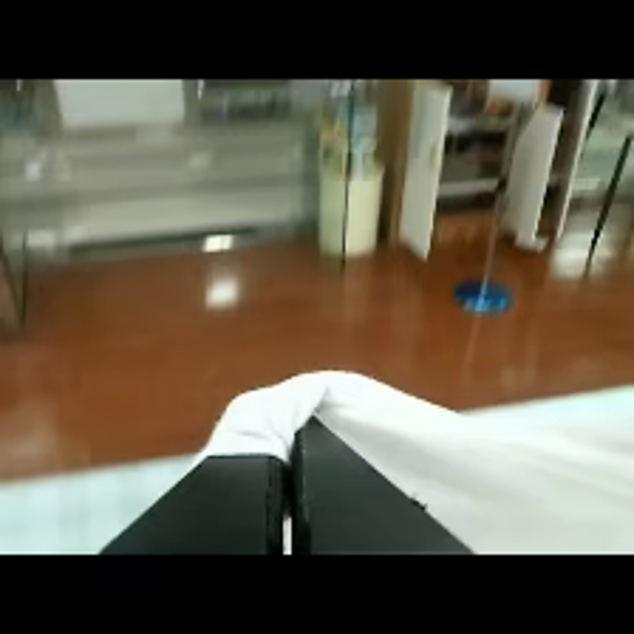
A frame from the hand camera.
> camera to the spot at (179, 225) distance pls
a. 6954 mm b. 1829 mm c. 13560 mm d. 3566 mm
b
